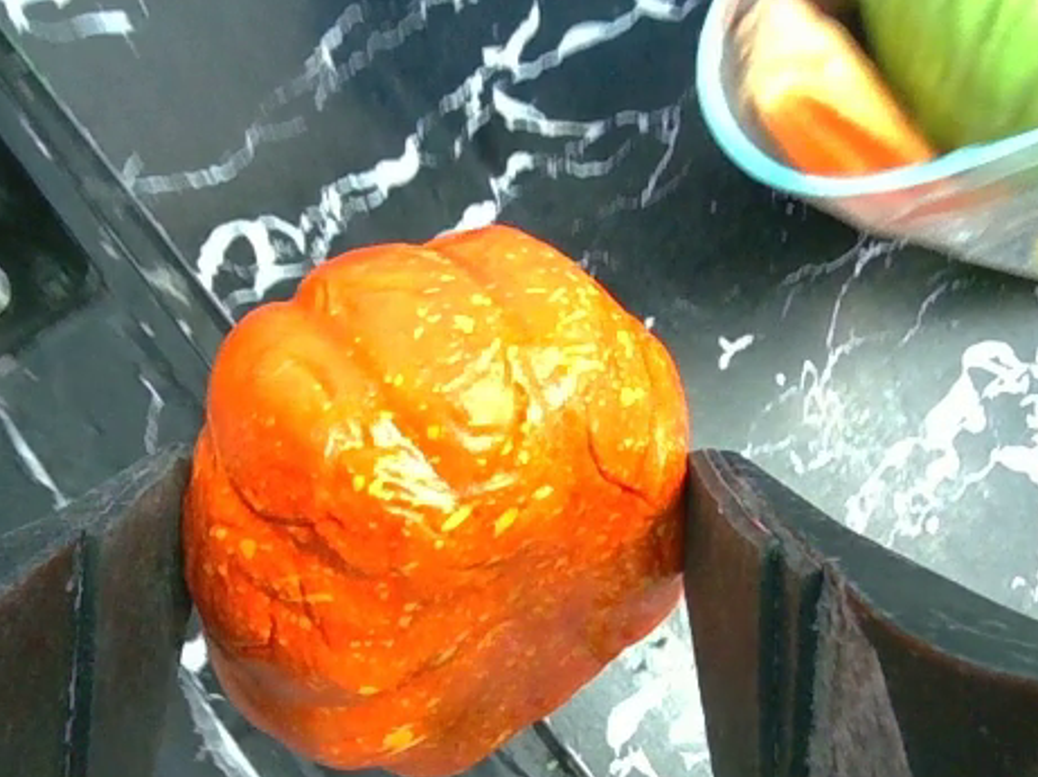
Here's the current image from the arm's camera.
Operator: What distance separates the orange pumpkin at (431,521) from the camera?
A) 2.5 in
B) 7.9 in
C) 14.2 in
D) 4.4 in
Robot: D
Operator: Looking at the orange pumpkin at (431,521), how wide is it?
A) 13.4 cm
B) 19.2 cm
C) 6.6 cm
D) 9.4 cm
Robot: C
